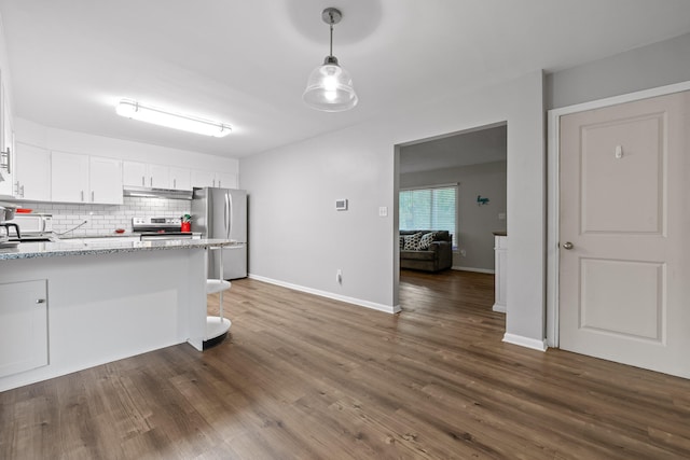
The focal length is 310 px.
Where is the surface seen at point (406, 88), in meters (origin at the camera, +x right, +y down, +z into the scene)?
(0.61, -1.39, 3.05)

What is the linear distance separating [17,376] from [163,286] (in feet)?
3.21

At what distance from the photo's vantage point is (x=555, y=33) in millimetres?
2160

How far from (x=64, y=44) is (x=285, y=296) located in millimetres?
3434

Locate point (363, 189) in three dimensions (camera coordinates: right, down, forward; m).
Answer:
(0.24, -0.53, 4.03)

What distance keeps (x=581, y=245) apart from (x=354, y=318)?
7.44 feet

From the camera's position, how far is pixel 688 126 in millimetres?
2148

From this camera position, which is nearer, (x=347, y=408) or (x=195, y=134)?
(x=347, y=408)

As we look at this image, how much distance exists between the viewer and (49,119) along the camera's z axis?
3916mm

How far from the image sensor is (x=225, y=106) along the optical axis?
3.49m

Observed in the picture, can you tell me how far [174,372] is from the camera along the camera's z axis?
2250 mm

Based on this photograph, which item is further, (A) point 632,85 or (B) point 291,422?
(A) point 632,85

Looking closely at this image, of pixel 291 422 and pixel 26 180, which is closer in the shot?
pixel 291 422

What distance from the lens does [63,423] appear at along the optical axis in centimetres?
166

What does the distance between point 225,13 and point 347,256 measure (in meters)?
2.97

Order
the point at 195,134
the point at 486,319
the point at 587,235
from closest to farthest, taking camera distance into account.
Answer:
the point at 587,235, the point at 486,319, the point at 195,134

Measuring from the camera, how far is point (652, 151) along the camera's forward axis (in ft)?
7.50

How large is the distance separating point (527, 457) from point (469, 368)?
88 centimetres

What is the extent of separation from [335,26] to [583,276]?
107 inches

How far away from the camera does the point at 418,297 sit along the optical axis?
452 centimetres

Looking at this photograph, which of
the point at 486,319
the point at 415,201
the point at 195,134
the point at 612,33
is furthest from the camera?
the point at 415,201

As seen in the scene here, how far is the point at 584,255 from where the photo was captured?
2.56 meters

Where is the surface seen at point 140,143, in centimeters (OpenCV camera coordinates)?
(-331, -140, 504)
